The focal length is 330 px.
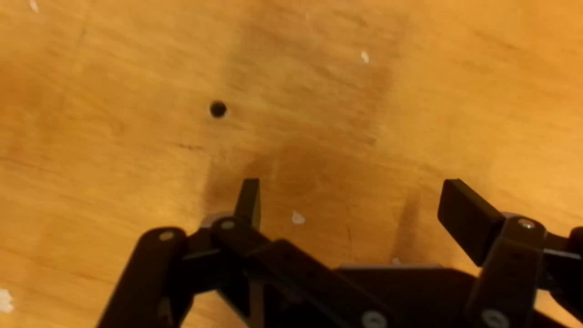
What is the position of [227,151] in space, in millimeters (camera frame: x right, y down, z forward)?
(-39, -8, 195)

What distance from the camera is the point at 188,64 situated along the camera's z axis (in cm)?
19.2

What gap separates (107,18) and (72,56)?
3.0cm

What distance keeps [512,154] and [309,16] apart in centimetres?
14.5

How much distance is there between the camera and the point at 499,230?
4.82 inches

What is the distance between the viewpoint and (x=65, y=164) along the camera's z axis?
0.19 m

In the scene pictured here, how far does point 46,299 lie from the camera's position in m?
0.19

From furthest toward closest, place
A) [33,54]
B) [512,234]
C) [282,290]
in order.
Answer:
[33,54], [512,234], [282,290]

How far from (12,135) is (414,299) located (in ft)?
0.73

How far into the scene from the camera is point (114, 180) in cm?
19.5

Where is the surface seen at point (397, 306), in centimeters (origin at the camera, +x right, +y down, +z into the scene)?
(2.6, 3.5, 8.2)

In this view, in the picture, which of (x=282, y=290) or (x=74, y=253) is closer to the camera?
(x=282, y=290)

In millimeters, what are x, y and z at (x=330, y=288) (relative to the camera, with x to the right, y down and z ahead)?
(9, 29, 78)

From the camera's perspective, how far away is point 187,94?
0.632ft

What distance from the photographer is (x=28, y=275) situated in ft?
0.62

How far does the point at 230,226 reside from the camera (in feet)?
0.37

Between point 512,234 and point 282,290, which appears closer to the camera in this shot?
point 282,290

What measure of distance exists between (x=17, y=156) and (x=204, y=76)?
115 mm

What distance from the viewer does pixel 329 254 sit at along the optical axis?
0.20 meters

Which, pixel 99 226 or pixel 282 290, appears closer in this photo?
pixel 282 290

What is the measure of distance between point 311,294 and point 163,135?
0.15 meters

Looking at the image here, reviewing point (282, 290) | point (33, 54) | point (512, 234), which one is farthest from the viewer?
point (33, 54)

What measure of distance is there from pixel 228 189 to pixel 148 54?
91 mm
